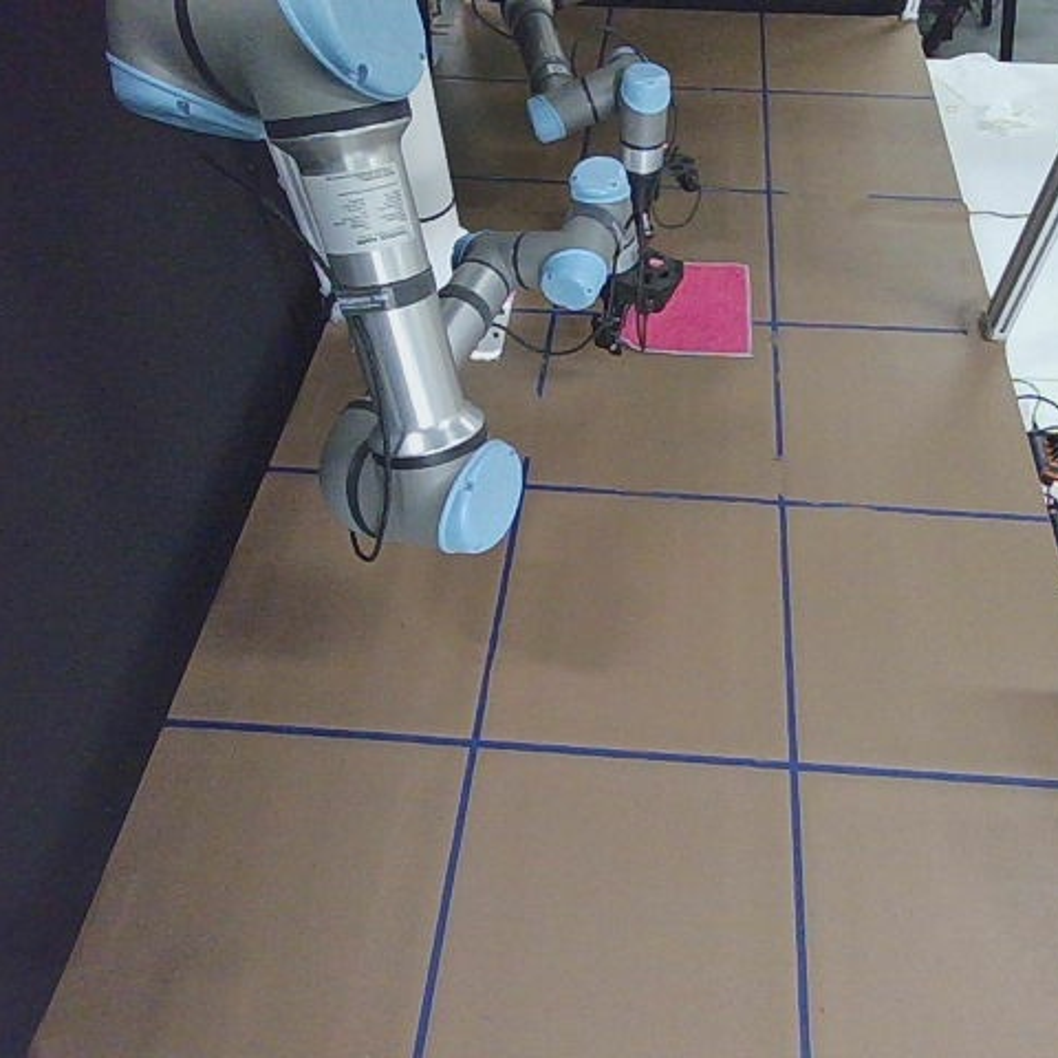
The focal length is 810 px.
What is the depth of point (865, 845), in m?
0.95
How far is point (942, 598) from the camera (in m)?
1.15
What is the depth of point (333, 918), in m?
0.91
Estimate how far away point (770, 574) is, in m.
1.17
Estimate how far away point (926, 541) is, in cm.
119.6
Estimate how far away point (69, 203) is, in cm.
89.2
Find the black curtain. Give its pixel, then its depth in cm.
(126, 307), 101.7 cm
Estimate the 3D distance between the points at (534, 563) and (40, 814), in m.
0.66
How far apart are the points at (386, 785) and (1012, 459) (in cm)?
103.4
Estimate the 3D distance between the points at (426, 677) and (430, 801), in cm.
16.1
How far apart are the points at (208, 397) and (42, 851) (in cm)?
64.7
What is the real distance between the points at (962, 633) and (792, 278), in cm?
76.4
